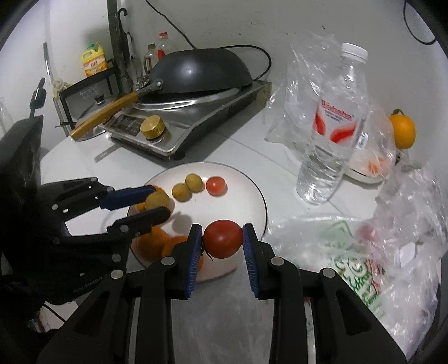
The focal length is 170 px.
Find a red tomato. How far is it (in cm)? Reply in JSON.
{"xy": [223, 242], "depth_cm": 10.7}
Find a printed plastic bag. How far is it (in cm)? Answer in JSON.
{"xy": [350, 263], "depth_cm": 16.1}
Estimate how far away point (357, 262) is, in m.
0.16
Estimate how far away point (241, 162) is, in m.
0.31
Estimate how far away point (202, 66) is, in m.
0.32
